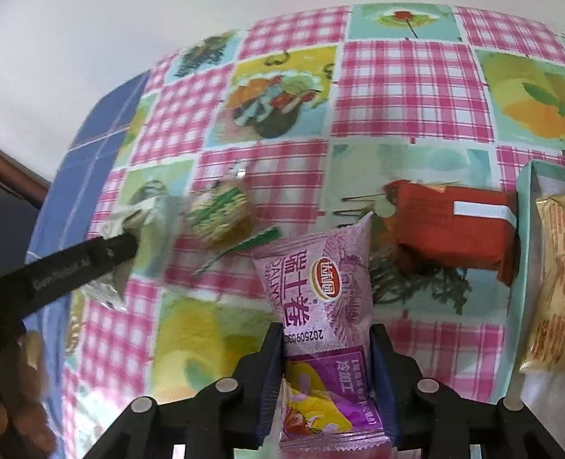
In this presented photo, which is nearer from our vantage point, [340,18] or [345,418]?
[345,418]

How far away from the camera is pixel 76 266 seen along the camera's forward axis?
10.9cm

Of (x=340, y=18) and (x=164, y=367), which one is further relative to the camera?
(x=340, y=18)

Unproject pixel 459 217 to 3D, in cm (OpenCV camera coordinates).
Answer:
(9.1, -0.8, 13.1)

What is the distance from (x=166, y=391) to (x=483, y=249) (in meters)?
0.233

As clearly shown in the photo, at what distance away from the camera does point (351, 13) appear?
0.254 meters

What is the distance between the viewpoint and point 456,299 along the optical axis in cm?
13.7

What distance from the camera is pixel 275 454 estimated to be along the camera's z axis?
0.456 feet

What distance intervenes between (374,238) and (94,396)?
0.996 feet

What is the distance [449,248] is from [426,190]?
0.036 metres

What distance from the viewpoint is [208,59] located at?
316mm

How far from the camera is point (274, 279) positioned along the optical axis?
11.9 centimetres

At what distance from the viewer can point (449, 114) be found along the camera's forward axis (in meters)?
0.177

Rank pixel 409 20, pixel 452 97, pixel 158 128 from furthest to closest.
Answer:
1. pixel 158 128
2. pixel 409 20
3. pixel 452 97

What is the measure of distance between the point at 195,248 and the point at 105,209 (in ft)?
0.584

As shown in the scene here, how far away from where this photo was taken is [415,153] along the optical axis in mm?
179

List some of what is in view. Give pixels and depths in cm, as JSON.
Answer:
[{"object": "box", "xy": [525, 253], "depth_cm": 10.4}, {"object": "checked tablecloth", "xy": [403, 79], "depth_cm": 20.2}, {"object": "purple packet", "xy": [325, 300], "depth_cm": 10.4}]

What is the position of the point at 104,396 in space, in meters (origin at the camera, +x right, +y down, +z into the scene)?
(-0.182, 0.154, 0.208)
